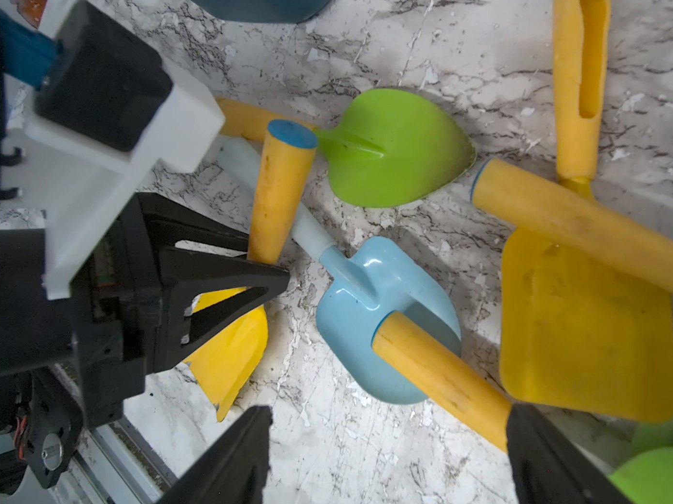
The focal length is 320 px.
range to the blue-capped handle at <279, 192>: 16.7 cm
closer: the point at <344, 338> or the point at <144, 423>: The point at <344, 338>
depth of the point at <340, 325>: 20.6 cm
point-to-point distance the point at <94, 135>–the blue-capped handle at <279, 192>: 7.5 cm
